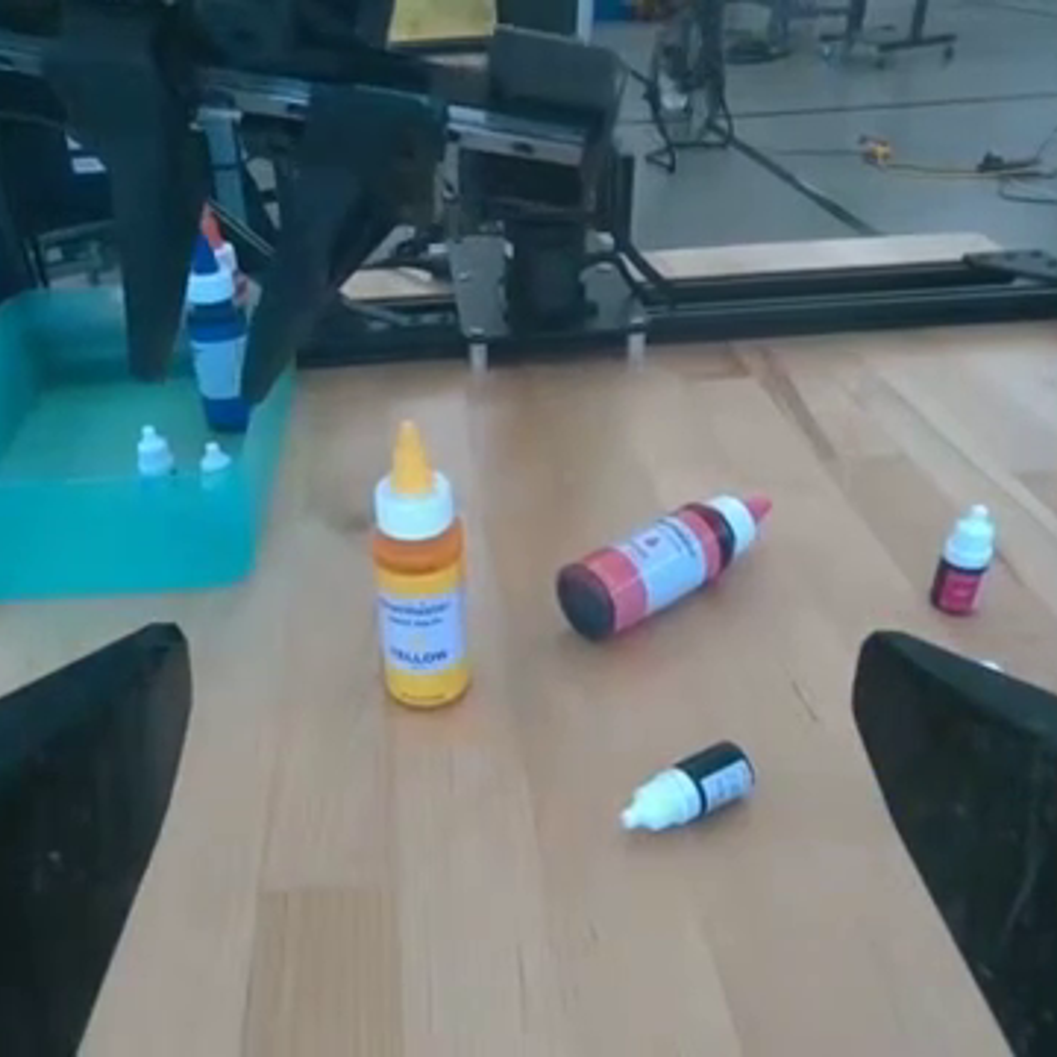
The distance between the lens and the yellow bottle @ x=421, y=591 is 0.348 meters.
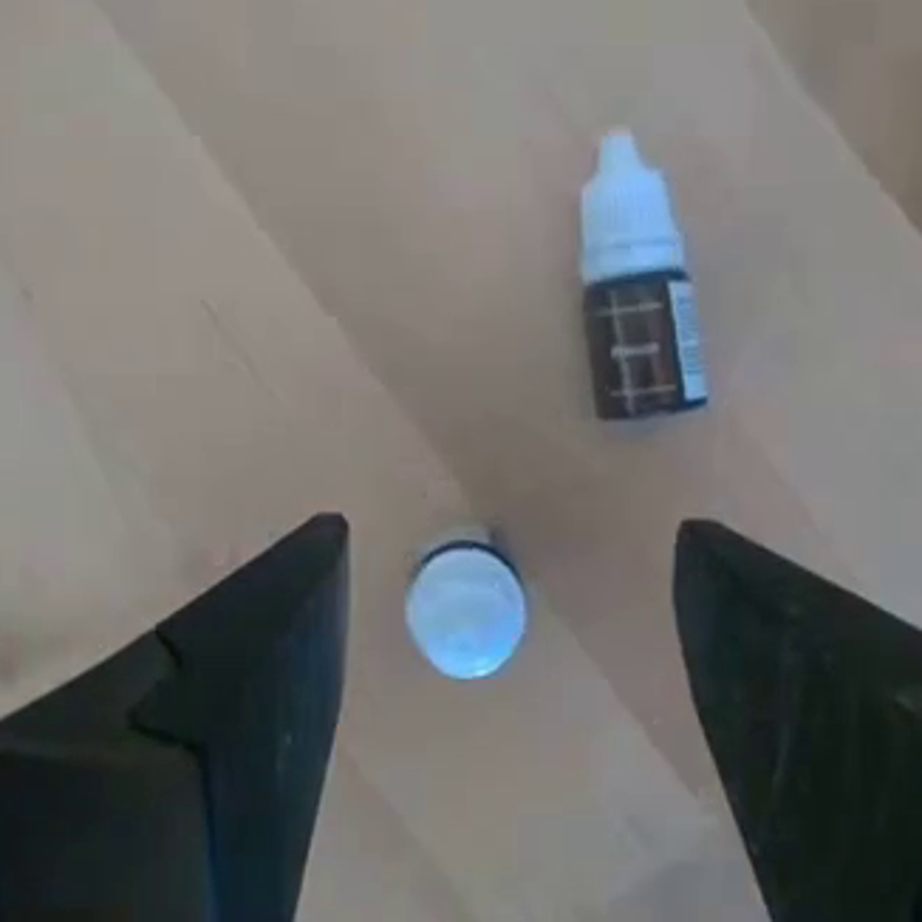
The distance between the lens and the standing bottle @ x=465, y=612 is 0.132 meters.
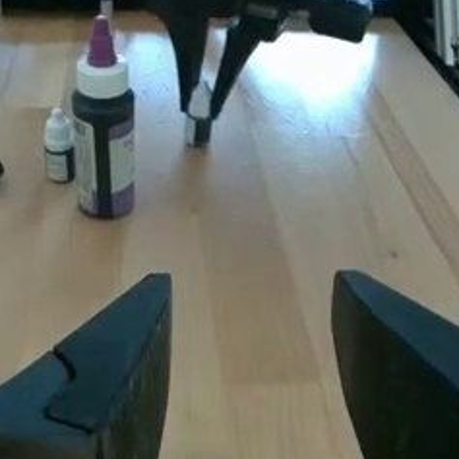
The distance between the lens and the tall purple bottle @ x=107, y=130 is 0.338 meters.
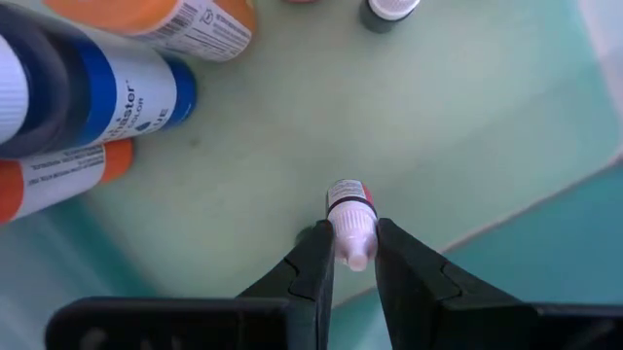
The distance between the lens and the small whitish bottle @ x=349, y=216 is 0.099 meters.
